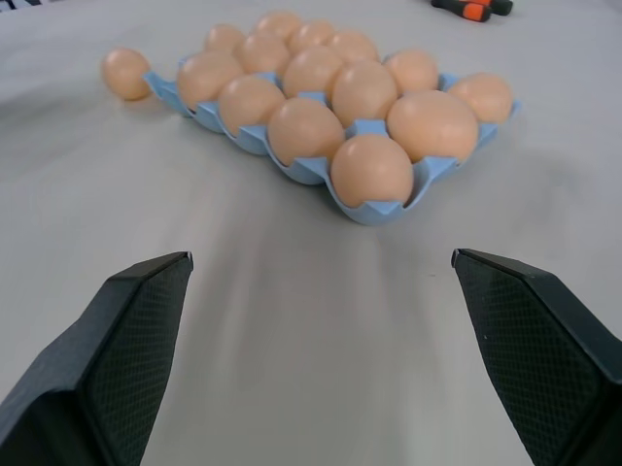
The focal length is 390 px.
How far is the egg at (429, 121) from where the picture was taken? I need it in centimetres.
20.3 centimetres.
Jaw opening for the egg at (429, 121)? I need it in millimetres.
47 millimetres.
